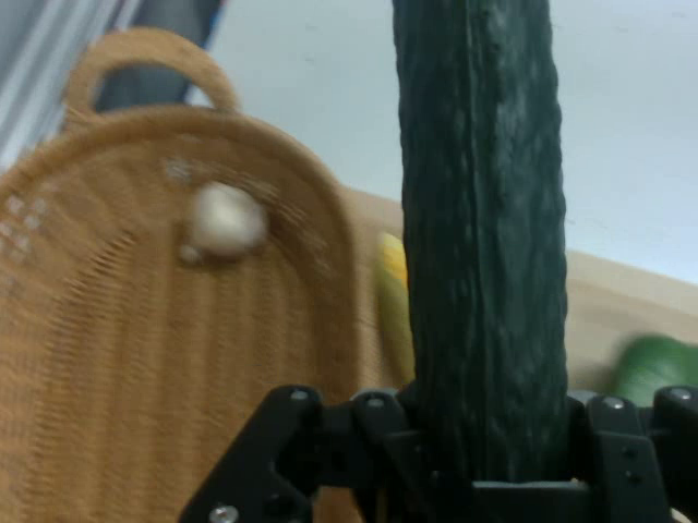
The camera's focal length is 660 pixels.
Estimate the distance from the camera to point 221,149.
(A) 0.231 meters
(B) 0.440 meters
(C) 0.121 meters
B
How far off is point 508,142 from whoever took this picture?
(A) 0.081 meters
(B) 0.175 meters
(C) 0.119 meters
C
Quick one: depth of point 526,223?
(A) 0.031 meters
(B) 0.235 meters
(C) 0.120 meters
(D) 0.061 meters
C
Point 388,94 vs point 48,436, which is nearer the lens?
(A) point 388,94
(B) point 48,436
B
Camera distance of point 573,34?
(A) 0.746 meters
(B) 0.324 meters
(C) 0.214 meters
(D) 0.492 meters
D
How much is the distance from point 48,436 to point 644,180?
(A) 0.884 meters
(B) 0.410 meters
(C) 0.190 meters
B
What's the distance to point 644,180 from the camera position?
(A) 2.184 meters
(B) 0.755 meters
(C) 0.444 meters
(D) 1.284 meters
C
